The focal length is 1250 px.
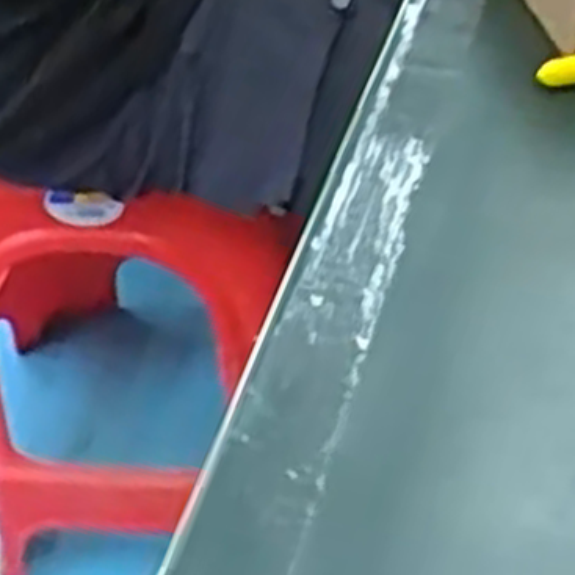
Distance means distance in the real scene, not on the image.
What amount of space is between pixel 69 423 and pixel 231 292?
0.506 m

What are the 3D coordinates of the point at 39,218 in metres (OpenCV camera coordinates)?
(-0.194, -0.054, 1.007)

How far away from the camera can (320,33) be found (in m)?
0.826

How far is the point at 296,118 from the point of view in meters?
0.845

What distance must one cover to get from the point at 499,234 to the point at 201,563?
15.5 cm

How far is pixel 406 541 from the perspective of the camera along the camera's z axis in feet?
1.014

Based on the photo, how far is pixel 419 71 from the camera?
48.0 cm

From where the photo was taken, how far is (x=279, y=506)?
0.321 m

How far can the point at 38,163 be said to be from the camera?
884 mm

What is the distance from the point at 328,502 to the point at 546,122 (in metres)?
0.189

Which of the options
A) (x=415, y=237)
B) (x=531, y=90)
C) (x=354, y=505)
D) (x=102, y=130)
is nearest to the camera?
(x=354, y=505)

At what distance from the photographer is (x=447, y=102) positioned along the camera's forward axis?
0.461 m

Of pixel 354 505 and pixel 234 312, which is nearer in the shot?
pixel 354 505

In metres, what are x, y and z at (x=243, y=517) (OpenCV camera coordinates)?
(-0.011, 0.058, 0.318)

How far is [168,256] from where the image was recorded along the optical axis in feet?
3.311

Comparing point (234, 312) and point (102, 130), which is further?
point (234, 312)

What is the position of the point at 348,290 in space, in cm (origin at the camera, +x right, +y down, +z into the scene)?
(1.9, 0.1, 38.0)

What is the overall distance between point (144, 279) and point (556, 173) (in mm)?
1096

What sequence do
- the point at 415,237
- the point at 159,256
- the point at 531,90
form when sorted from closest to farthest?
the point at 415,237 < the point at 531,90 < the point at 159,256

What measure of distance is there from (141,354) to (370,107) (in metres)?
1.075

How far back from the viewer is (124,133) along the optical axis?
83.5 centimetres

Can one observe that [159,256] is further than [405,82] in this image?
Yes

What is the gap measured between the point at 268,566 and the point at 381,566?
27mm
